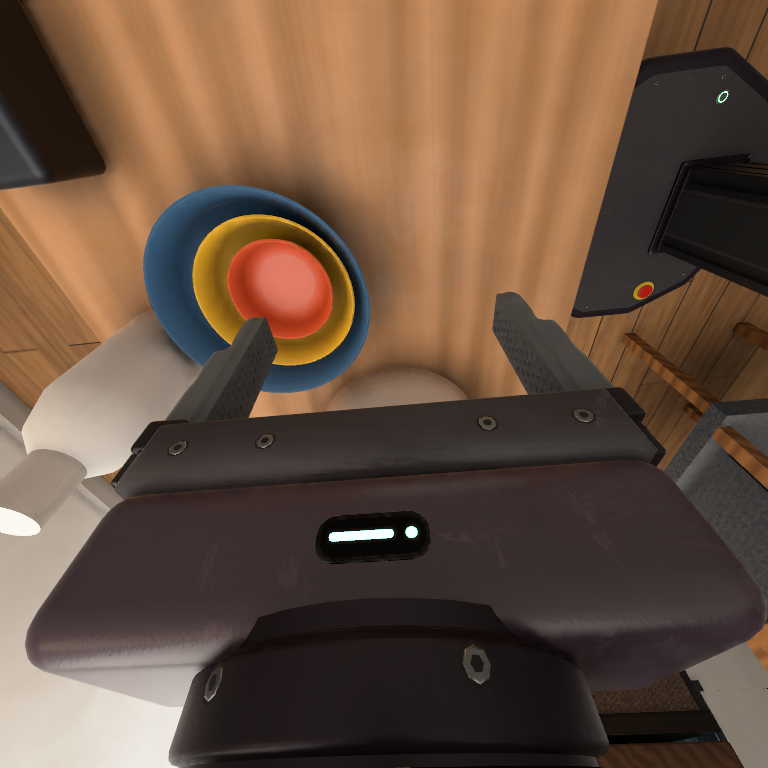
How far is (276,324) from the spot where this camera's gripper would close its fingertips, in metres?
0.172

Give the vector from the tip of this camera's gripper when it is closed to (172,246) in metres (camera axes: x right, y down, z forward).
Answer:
(-0.166, -0.079, 0.095)

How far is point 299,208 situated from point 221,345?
0.539ft

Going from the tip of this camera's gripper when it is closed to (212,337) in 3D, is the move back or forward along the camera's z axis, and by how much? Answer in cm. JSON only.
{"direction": "forward", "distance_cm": 15.5}

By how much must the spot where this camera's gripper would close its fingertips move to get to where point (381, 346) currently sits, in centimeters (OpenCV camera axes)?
(-0.1, -1.1, 19.7)

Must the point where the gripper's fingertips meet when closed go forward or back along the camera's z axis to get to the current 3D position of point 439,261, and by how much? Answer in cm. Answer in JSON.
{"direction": "forward", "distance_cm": 14.1}

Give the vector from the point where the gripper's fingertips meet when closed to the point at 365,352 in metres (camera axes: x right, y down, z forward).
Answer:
(-0.019, -0.005, 0.202)

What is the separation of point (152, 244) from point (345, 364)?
0.173m

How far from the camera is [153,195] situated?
0.265m

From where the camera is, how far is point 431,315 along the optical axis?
1.103 ft

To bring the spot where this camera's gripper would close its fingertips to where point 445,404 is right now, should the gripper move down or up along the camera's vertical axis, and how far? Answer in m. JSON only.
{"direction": "down", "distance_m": 0.035}

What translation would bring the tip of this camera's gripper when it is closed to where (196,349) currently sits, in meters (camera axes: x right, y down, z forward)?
(-0.173, -0.002, 0.140)

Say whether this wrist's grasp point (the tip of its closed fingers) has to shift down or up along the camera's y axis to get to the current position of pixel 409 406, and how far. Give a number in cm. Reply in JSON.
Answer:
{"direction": "down", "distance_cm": 3.6}

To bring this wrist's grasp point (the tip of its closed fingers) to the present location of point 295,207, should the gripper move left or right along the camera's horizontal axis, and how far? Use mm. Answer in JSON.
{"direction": "left", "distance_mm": 61}

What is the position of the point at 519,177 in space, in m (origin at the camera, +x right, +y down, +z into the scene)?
(0.110, -0.167, 0.262)

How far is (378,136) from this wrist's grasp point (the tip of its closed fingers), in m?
0.177

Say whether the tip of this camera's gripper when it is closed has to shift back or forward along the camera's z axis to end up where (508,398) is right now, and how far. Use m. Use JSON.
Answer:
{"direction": "back", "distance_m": 0.084}

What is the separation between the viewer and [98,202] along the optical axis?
0.878 feet

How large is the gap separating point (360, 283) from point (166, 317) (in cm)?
17.0

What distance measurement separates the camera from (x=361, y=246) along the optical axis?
293 millimetres
